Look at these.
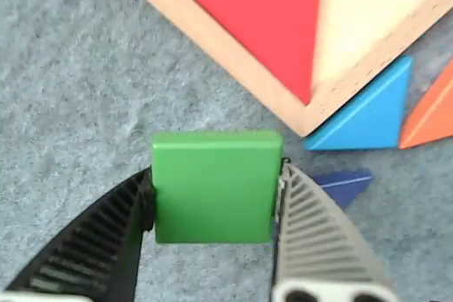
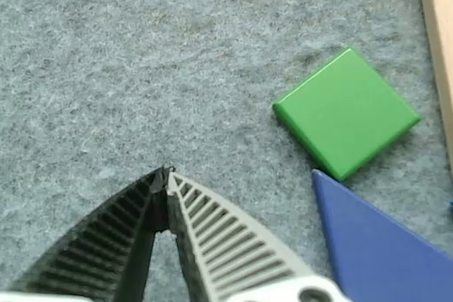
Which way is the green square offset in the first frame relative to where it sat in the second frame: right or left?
left
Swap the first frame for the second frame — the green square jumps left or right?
right
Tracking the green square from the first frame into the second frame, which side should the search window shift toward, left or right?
right
